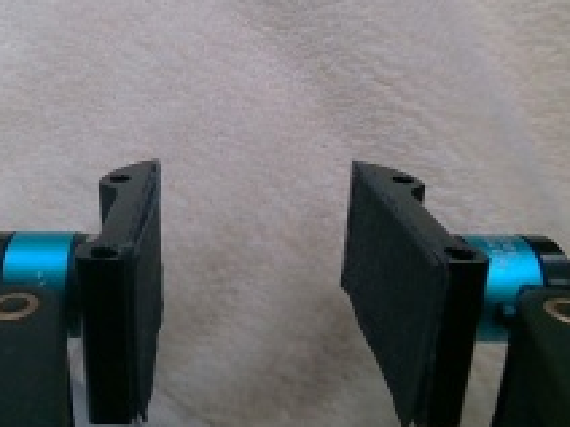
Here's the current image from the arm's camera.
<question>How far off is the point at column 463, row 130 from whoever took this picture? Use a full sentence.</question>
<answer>The z-distance from the camera to the point at column 463, row 130 is 15.2 cm.</answer>
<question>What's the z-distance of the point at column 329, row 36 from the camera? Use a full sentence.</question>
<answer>From the look of it, the point at column 329, row 36 is 15.4 cm from the camera.</answer>
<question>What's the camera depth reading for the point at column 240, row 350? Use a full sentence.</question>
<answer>From the look of it, the point at column 240, row 350 is 11.6 cm from the camera.</answer>
